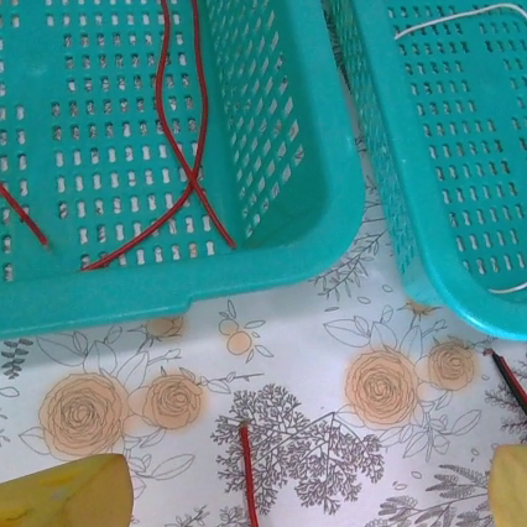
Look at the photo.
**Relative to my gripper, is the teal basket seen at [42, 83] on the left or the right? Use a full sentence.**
The side of the gripper that the teal basket seen at [42, 83] is on is the left.

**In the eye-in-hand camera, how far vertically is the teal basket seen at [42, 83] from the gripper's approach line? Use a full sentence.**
To line the gripper up with the teal basket seen at [42, 83] in its own frame, it must move 6.3 cm up.

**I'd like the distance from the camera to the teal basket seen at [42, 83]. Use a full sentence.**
Looking through the camera, the teal basket seen at [42, 83] is about 26.6 cm away.

